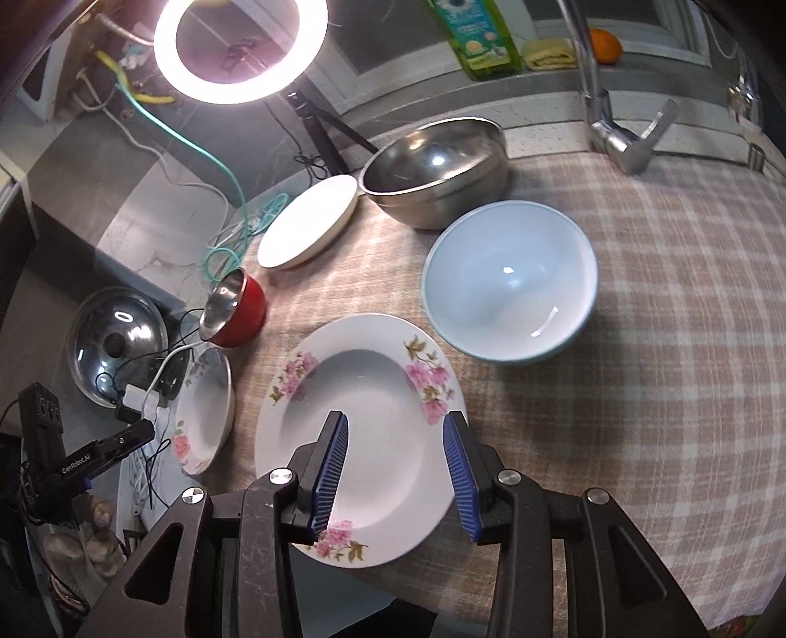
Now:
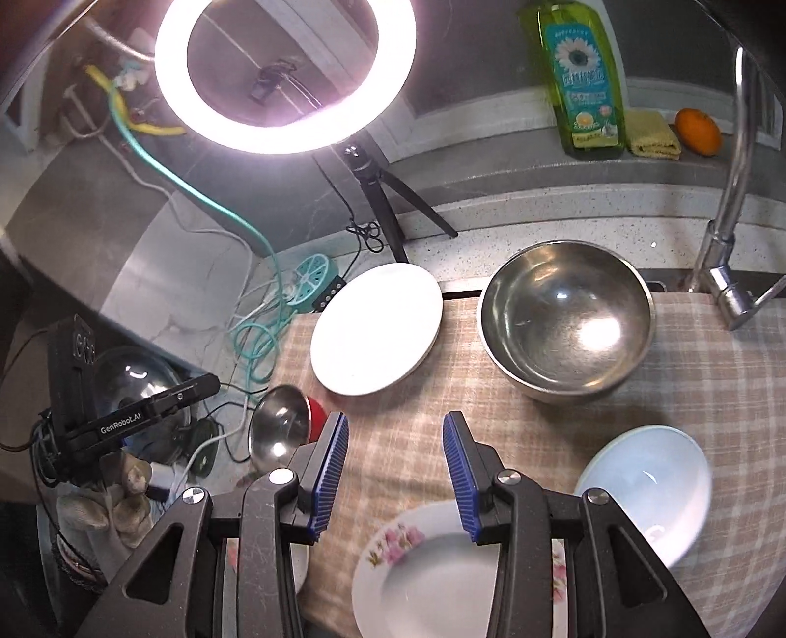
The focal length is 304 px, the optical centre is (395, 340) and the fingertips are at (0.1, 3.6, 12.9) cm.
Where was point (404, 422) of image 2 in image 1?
[319, 282]
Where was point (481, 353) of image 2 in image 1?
[384, 220]
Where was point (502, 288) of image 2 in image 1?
[386, 157]
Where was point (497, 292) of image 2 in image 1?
[382, 160]
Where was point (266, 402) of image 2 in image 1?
[219, 288]
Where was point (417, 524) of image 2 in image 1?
[312, 350]
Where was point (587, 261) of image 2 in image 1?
[457, 130]
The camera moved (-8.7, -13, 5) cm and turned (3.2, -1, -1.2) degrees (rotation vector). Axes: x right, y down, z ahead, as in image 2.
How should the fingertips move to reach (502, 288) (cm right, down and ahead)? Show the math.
Same point in image 1: (386, 157)
Lens distortion: too large to triangulate
Depth by eye ~ 23.6 cm
Right of the camera ~ 8.9 cm
Down from the camera ~ -4.3 cm
Offset = (right, down, depth) - fingertips = (8.9, -4.3, 23.6) - (0.1, 3.6, 12.9) = (8.8, -7.9, 10.7) cm
Between the fingers? no
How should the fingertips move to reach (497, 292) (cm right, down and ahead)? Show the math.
Same point in image 1: (382, 160)
Lens distortion: too large to triangulate
Depth by eye ~ 23.5 cm
Right of the camera ~ 8.3 cm
Down from the camera ~ -3.9 cm
Offset = (right, down, depth) - fingertips = (8.3, -3.9, 23.5) - (0.1, 3.6, 12.9) = (8.2, -7.5, 10.6) cm
Between the fingers? no
